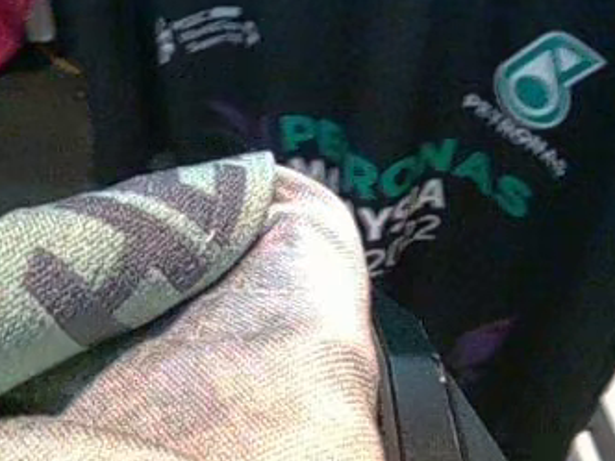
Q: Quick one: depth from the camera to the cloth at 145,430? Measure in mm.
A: roughly 71mm
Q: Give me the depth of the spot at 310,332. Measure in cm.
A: roughly 8.1cm
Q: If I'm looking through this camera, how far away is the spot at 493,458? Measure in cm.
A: roughly 7.8cm
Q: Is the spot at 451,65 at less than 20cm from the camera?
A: no
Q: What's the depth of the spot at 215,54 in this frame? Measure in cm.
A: roughly 39.7cm
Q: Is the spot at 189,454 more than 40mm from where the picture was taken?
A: yes
